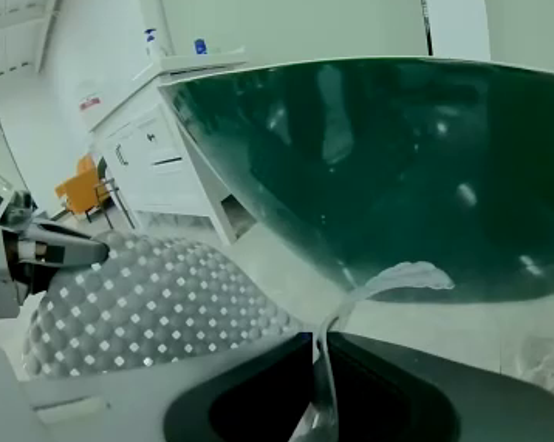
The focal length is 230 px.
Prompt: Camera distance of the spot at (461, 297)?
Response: 0.439 m.

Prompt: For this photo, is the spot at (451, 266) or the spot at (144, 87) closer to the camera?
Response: The spot at (451, 266).

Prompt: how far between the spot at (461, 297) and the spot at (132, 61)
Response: 2.225 m.

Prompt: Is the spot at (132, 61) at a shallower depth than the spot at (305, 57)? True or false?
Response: False.

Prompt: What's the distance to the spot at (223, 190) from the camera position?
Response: 1.032 m.

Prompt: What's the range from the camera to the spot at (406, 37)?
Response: 0.698 m.

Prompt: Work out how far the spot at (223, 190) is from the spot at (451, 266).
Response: 0.904 m.

